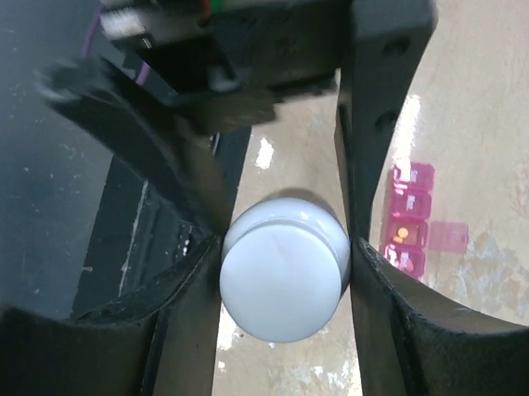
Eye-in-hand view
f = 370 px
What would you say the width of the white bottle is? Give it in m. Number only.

0.044

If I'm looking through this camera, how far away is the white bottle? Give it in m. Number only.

0.115

